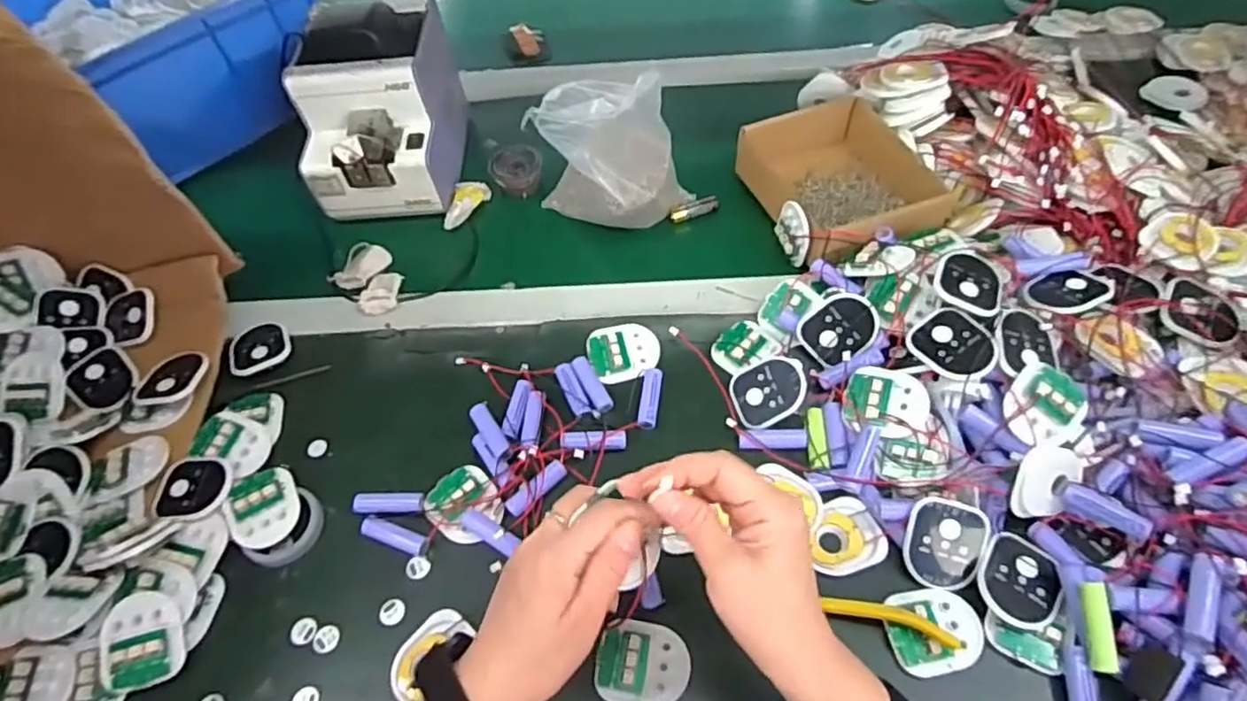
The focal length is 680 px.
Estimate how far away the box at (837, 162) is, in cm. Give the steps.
Edges: (740, 129), (955, 208)
Real size ≈ 21.7 cm
Apparent size = sqrt((955 - 740)^2 + (208 - 129)^2) = 229 px
Distance = focal length * real size / apparent size = 680 * 21.7 / 229 = 64.4 cm
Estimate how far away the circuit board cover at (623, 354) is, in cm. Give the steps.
Edges: (586, 354), (660, 354)
Real size ≈ 6.2 cm
Apparent size = 660 - 586 = 74 px
Distance = focal length * real size / apparent size = 680 * 6.2 / 74 = 57.0 cm
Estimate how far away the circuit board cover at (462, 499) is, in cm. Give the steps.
Edges: (438, 530), (492, 480)
Real size ≈ 5.5 cm
Apparent size = sqrt((492 - 438)^2 + (530 - 480)^2) = 74 px
Distance = focal length * real size / apparent size = 680 * 5.5 / 74 = 50.5 cm
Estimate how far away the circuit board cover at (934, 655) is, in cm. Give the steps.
Edges: (885, 632), (984, 632)
Real size ≈ 6.3 cm
Apparent size = 984 - 885 = 99 px
Distance = focal length * real size / apparent size = 680 * 6.3 / 99 = 43.3 cm
